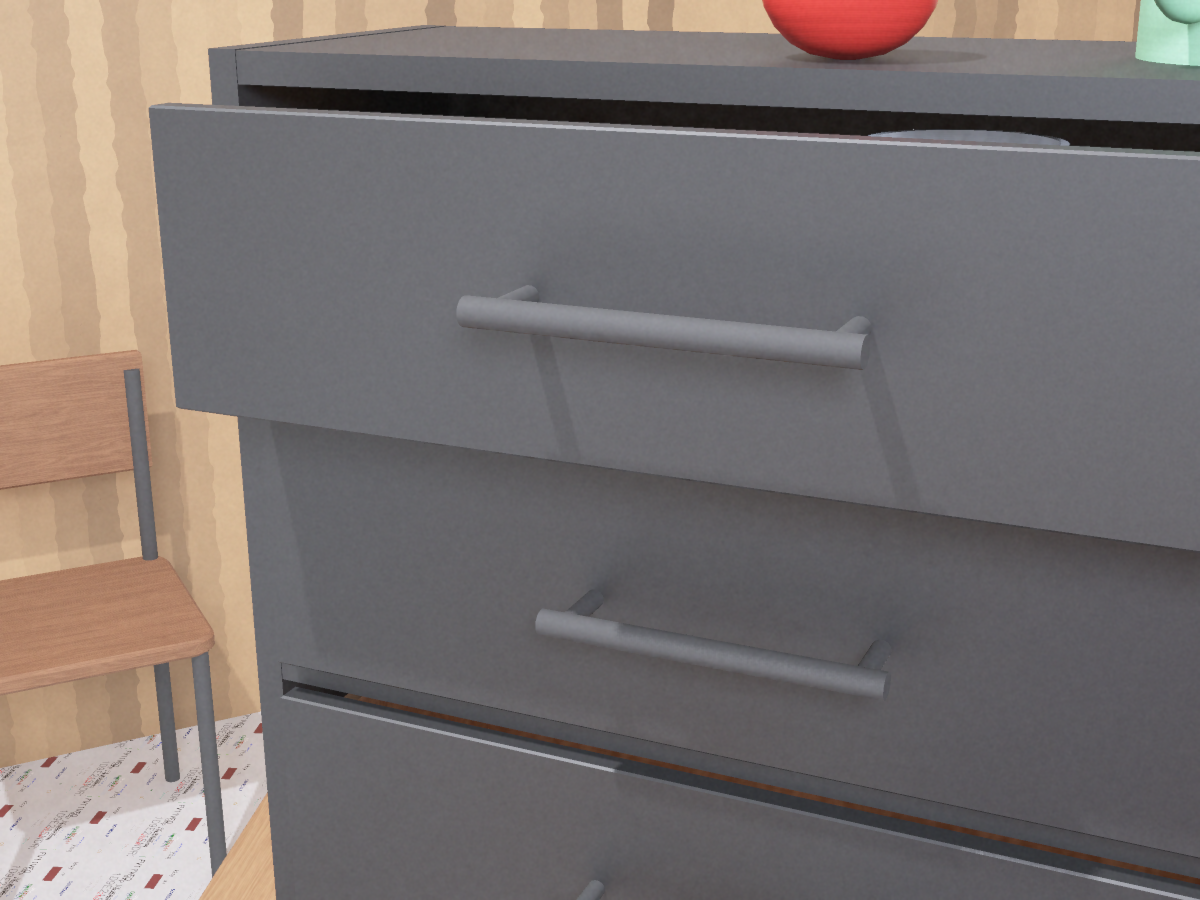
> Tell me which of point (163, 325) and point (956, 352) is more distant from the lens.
Point (163, 325)
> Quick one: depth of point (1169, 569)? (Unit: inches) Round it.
About 22 inches
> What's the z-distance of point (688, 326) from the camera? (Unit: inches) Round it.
About 20 inches
